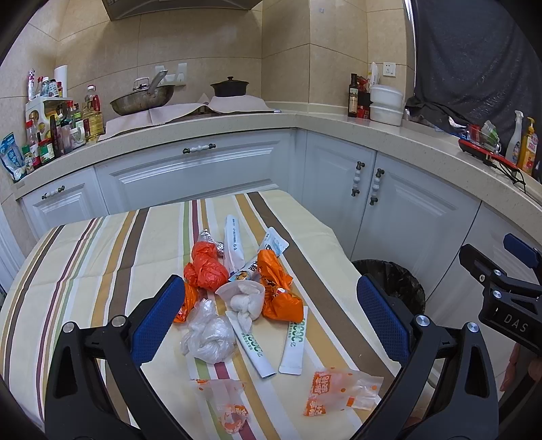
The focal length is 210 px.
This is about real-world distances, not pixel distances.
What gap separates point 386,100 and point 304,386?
1.07 meters

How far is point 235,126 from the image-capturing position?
68.6 cm

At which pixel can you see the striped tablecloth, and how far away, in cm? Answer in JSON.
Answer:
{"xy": [101, 258], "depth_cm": 29.9}

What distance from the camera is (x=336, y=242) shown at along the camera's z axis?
366 millimetres

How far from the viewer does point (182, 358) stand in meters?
0.18

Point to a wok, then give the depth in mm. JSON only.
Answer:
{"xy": [142, 100], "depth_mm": 609}

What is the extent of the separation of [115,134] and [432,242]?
1.04m

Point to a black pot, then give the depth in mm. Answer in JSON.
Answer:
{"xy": [231, 88], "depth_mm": 835}

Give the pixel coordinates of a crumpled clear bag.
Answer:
(206, 335)

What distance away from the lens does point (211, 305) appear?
0.20 meters

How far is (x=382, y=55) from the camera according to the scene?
77.6cm

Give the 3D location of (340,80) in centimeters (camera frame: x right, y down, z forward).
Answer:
(35.4, -71.7, 87.2)

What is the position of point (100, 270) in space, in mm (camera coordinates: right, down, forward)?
(-308, 93, 272)

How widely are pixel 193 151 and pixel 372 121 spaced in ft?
2.76

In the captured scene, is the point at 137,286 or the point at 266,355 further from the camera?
the point at 137,286

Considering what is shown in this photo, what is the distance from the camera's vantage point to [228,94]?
33.28 inches

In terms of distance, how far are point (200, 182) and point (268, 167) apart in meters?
0.29

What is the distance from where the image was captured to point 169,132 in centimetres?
57.9

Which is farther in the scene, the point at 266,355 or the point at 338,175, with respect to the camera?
the point at 338,175

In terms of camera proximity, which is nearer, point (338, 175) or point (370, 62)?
point (338, 175)

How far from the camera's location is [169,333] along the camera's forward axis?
203 millimetres
